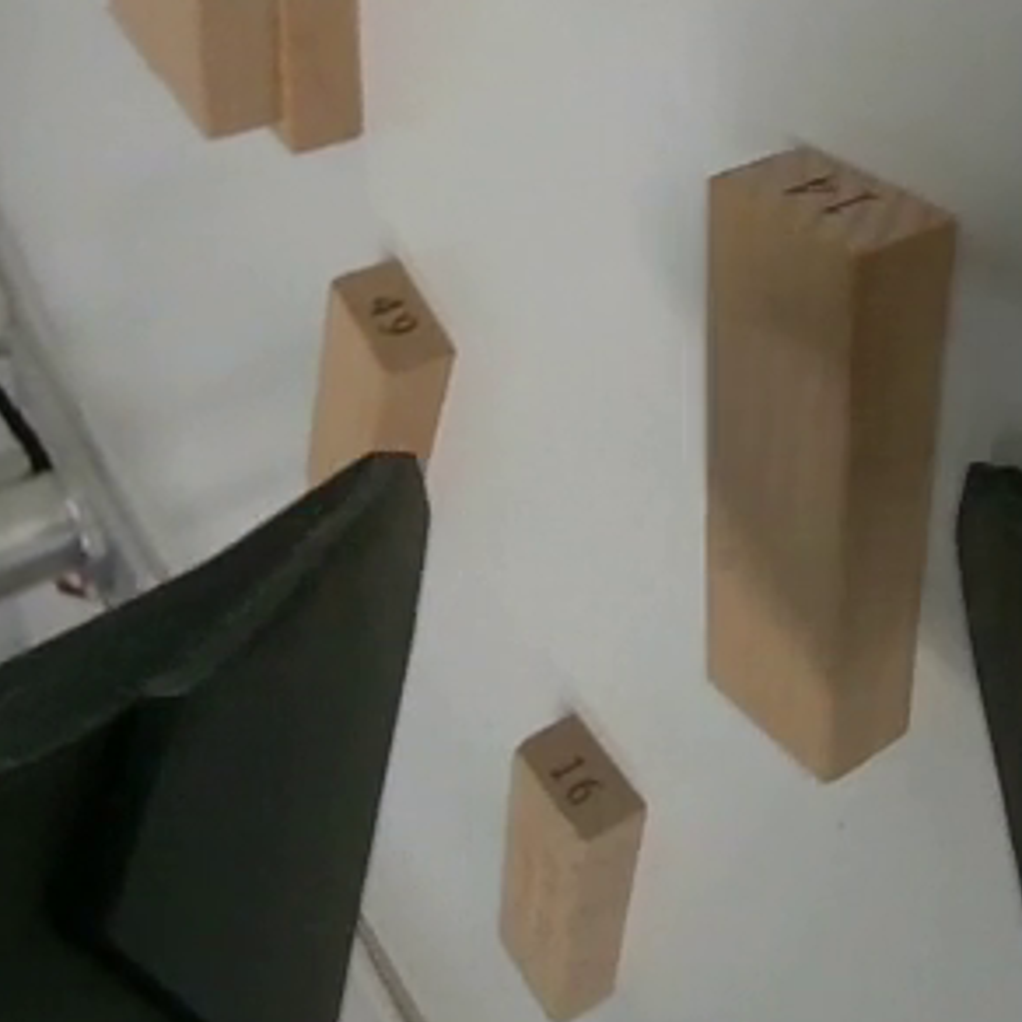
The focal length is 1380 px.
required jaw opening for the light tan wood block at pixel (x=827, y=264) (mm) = 28
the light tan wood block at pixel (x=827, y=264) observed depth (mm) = 142
